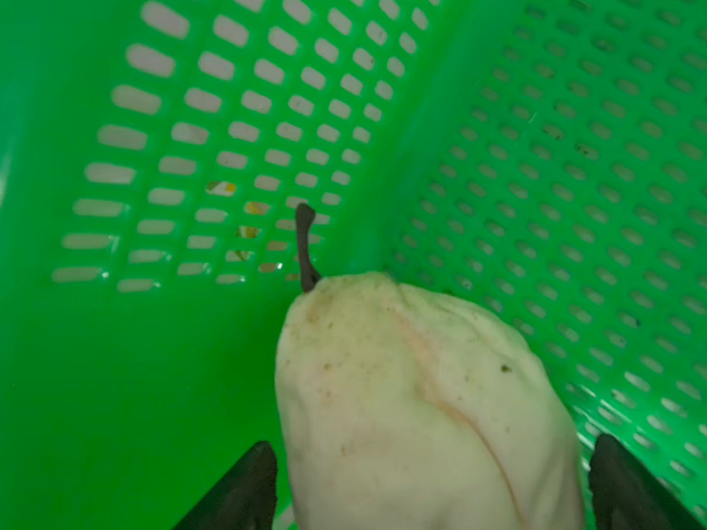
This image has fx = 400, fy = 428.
Q: Depth of the point at column 533, row 270 from the viewer? Use cm. No need to be exact.
A: about 12 cm
Q: How far is the point at column 1, row 429 located from the point at column 482, row 193? Use cm. No need to be exact.
A: about 12 cm
Q: camera to the point at column 335, row 145 distance pls
Use cm. No need to be exact.
A: about 12 cm
Q: The point at column 482, row 193: more than 26 cm from the lens or not? Answer yes or no.
A: no
Q: Give me the range from the camera to the point at column 611, row 211. Use cm. No need to be exact.
A: about 11 cm
